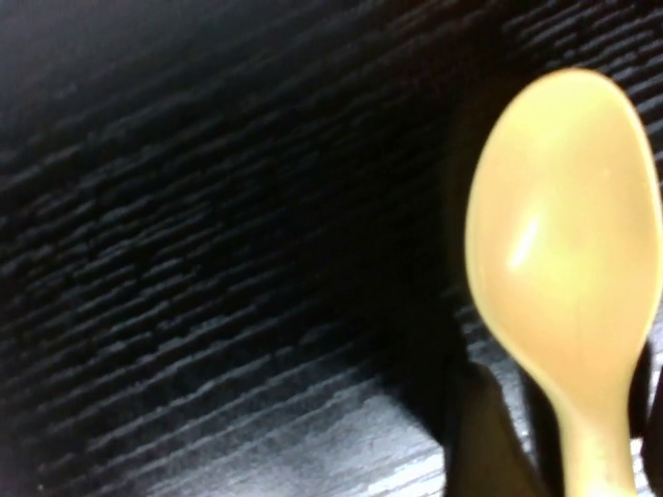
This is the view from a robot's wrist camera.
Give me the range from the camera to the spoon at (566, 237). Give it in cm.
10.6 centimeters or so.

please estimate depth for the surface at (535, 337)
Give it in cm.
About 10.5 centimeters.

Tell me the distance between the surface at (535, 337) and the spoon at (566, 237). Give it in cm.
They're about 1.8 centimeters apart.

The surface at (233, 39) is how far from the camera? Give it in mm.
Somewhere near 121 millimeters.

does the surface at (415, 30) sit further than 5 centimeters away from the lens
yes

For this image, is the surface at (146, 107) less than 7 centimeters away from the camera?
no

